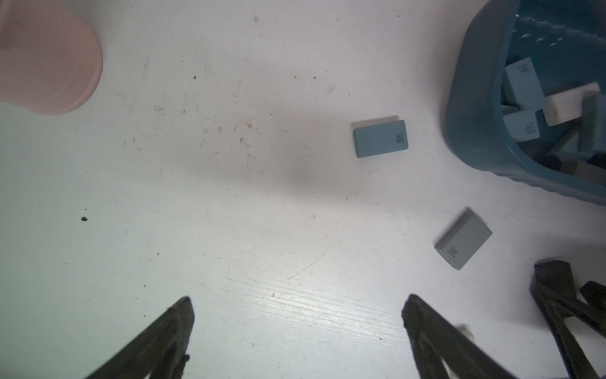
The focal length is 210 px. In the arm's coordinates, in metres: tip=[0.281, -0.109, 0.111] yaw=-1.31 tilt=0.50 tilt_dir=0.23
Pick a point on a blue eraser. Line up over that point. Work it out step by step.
Blue eraser: at (380, 139)
Where the gripper would land: (298, 249)
Offset right in the image ~ 0.073 m
Offset up in the image ~ 0.092 m
Image right, in the arm's axes = (cos(yaw), sin(yaw)) = (cos(-1.31), sin(-1.31)) = (0.258, -0.966)
Image up, in the arm's axes = (-sin(yaw), cos(yaw)) = (0.966, 0.258)
Move = offset right * image right + offset up * image up = 0.073 * (0.258, -0.966) + 0.092 * (0.966, 0.258) = (0.108, -0.047) m
Target = tip + move = (0.281, -0.109) + (0.108, -0.047) = (0.389, -0.156) m
Distance to move = sqrt(0.108**2 + (-0.047)**2) = 0.118 m
Lined up to begin with (within 0.02 m)? 0.118 >= 0.02, so no
